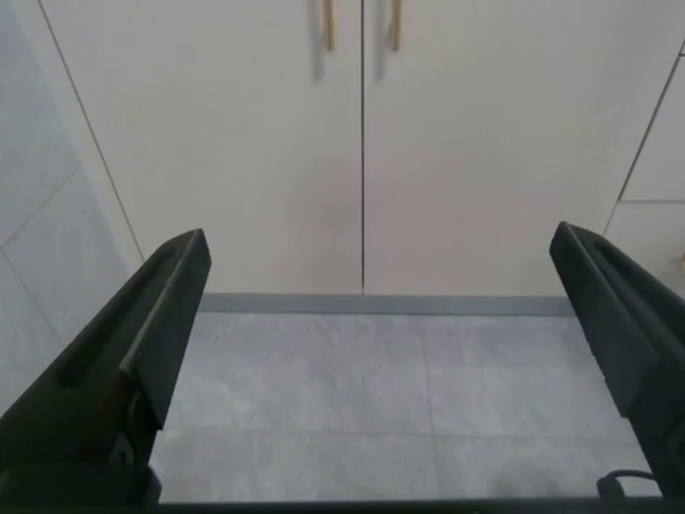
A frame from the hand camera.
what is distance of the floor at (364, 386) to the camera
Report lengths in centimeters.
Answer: 89.9
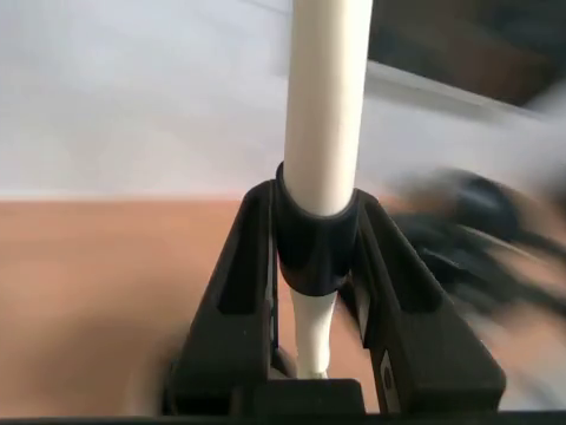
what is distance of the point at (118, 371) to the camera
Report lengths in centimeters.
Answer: 49.0
